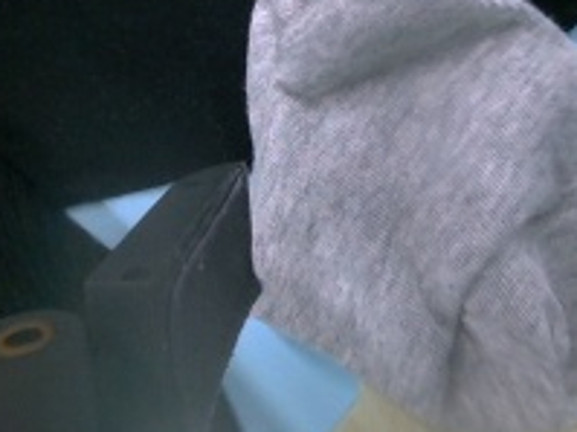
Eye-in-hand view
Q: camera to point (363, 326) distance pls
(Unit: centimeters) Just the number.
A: 12.1
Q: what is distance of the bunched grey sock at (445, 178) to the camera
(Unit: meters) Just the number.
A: 0.112
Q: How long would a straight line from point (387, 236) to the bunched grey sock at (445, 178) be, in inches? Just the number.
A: 0.6
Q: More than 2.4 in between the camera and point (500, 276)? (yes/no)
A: Yes.
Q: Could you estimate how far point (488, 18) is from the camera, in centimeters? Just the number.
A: 10.2
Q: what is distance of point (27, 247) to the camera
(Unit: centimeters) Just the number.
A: 15.9
